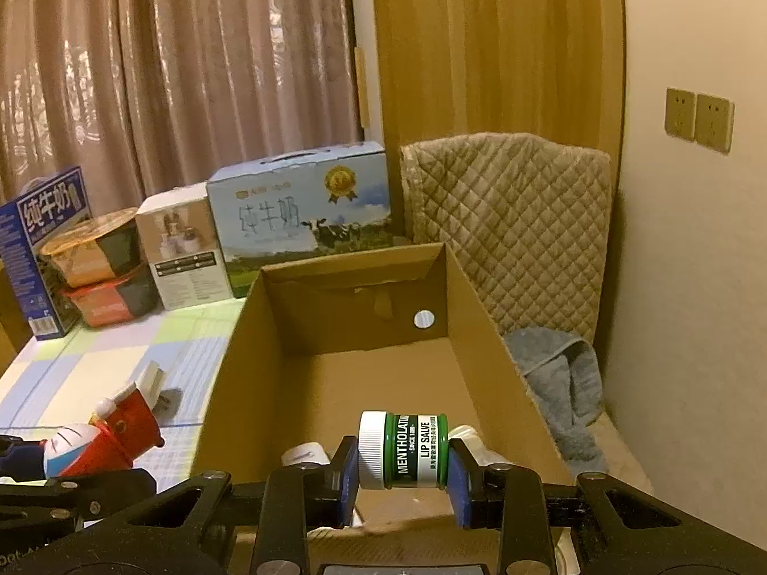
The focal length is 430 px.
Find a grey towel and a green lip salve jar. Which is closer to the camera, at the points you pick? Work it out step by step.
Grey towel: at (557, 361), depth ≈ 80.3 cm
Green lip salve jar: at (402, 449), depth ≈ 13.3 cm
Depths: 13.3 < 80.3
Answer: green lip salve jar
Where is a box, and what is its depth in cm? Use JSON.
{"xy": [313, 202], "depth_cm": 60.2}
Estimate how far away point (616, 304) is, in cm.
89.8
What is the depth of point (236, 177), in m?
0.55
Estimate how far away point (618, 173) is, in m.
0.79
